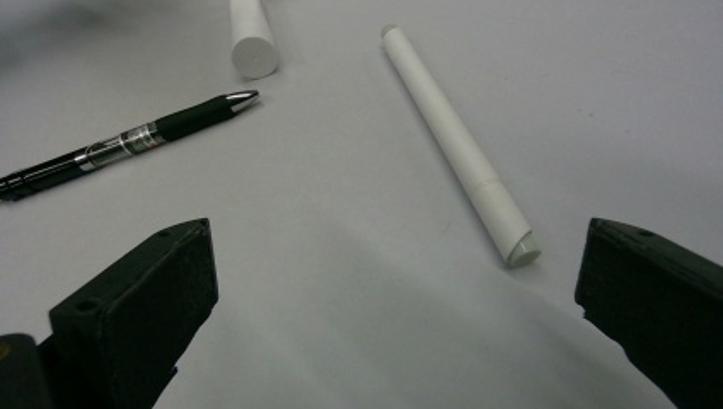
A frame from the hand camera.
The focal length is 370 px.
width across the white glue stick near (498, 210) (inches):
0.5
the white glue stick near (498, 210) range from camera (inches):
4.9
depth of the pen near (33, 179) (inches):
7.3
